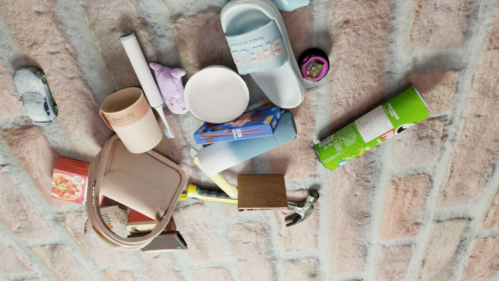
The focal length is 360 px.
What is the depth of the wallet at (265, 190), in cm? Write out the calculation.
Edge pixels: (237, 192), (286, 192)
Real span parallel to the image plane ≈ 11.3 cm
Apparent span = 286 − 237 = 49 px
Depth = focal length × real span / apparent span = 360 × 11.3 / 49 = 83.0 cm
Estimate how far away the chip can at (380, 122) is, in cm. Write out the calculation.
Edge pixels: (320, 161), (424, 99)
Real span parallel to the image plane ≈ 25.0 cm
Apparent span = √((424 − 320)² + (161 − 99)²) = 121 px
Depth = focal length × real span / apparent span = 360 × 25.0 / 121 = 74.4 cm
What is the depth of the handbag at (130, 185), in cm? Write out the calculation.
Edge pixels: (153, 150), (110, 245)
Real span parallel to the image plane ≈ 21.2 cm
Apparent span = √((153 − 110)² + (245 − 150)²) = 104 px
Depth = focal length × real span / apparent span = 360 × 21.2 / 104 = 73.4 cm
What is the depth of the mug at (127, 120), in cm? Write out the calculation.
Edge pixels: (115, 91), (145, 152)
Real span parallel to the image plane ≈ 13.3 cm
Apparent span = √((145 − 115)² + (152 − 91)²) = 68 px
Depth = focal length × real span / apparent span = 360 × 13.3 / 68 = 70.4 cm
